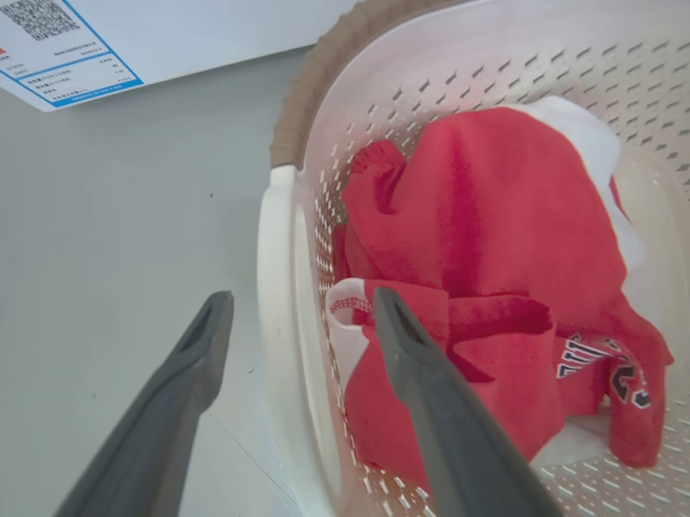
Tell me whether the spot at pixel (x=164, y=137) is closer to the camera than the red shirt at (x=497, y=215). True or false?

False

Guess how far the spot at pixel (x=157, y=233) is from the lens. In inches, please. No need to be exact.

I'd say 10 inches.

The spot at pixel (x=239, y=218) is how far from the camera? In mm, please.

The depth is 246 millimetres.

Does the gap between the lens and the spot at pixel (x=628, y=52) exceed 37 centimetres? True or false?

False

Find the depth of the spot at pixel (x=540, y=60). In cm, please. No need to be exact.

15 centimetres or so.

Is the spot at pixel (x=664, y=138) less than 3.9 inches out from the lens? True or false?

False

